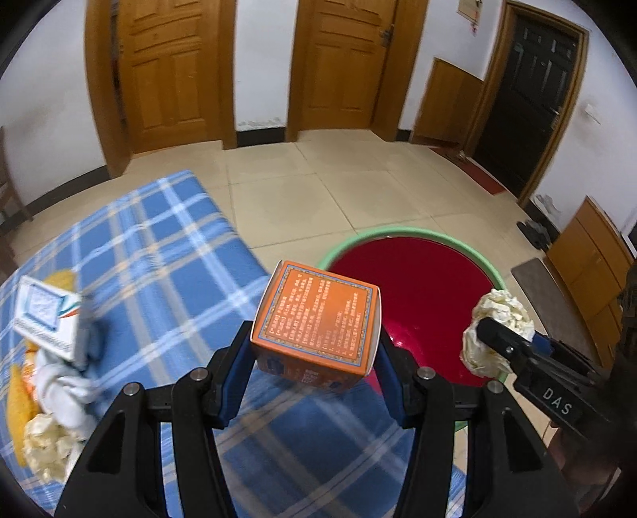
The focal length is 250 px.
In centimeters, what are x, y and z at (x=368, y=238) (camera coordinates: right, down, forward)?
(6.5, -3.1, 29.8)

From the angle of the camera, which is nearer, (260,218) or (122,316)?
(122,316)

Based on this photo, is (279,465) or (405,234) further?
(405,234)

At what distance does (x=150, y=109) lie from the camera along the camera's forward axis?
123.5 cm

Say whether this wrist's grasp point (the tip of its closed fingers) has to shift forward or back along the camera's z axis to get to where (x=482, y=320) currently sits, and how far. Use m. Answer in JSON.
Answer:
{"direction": "forward", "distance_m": 0.022}

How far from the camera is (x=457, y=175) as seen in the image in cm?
170.8

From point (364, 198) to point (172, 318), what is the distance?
1227mm

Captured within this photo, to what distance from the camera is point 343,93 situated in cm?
166.3

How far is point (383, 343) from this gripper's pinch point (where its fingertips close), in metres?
0.046

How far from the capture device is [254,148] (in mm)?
1529

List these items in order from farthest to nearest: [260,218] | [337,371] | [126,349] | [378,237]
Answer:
1. [260,218]
2. [378,237]
3. [126,349]
4. [337,371]

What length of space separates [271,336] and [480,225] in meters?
1.617

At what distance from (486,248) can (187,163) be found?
6.293ft

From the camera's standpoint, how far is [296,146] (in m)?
1.599

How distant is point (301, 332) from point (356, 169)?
5.067 feet

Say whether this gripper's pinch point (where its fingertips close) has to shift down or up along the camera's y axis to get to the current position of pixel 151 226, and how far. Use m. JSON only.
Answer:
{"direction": "up", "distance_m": 0.077}

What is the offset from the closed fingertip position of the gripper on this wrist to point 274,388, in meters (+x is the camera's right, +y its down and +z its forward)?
(-0.027, 0.048, 0.016)

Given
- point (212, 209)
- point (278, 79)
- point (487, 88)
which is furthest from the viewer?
point (487, 88)

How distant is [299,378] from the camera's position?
0.338 feet

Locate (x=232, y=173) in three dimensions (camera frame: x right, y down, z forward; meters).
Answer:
(-0.483, -0.528, 1.305)

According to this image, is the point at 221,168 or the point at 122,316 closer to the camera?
the point at 122,316

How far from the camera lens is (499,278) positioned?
0.781 feet

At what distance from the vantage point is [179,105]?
4.271ft

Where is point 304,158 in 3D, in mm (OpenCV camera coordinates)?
(-69, -682, 1487)

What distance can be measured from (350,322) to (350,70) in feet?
7.009

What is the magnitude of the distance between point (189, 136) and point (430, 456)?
2.036 meters

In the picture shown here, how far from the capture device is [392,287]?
37.9 cm
